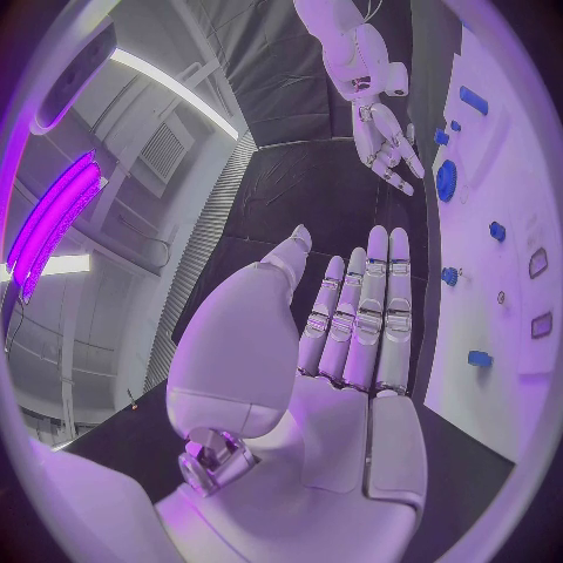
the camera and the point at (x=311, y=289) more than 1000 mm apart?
no

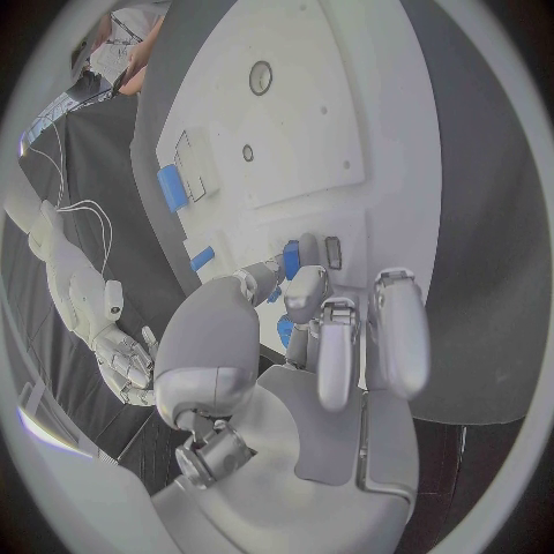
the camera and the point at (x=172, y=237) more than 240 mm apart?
yes

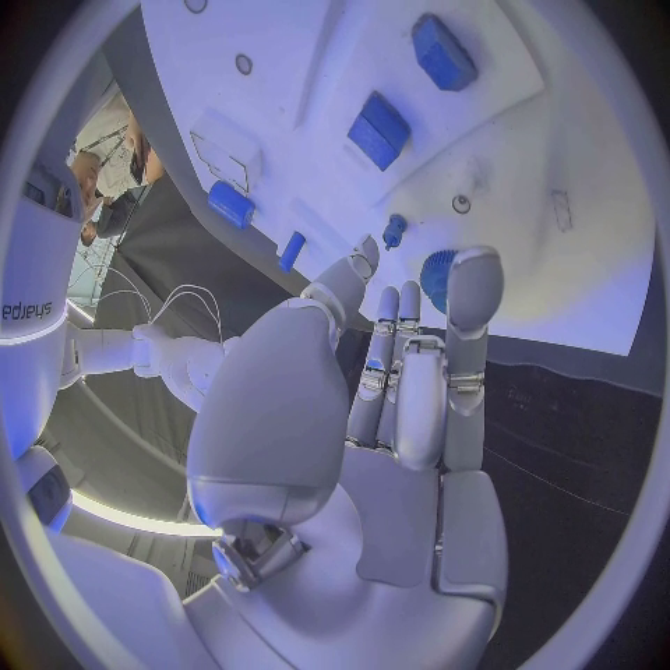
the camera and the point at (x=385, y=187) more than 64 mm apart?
yes

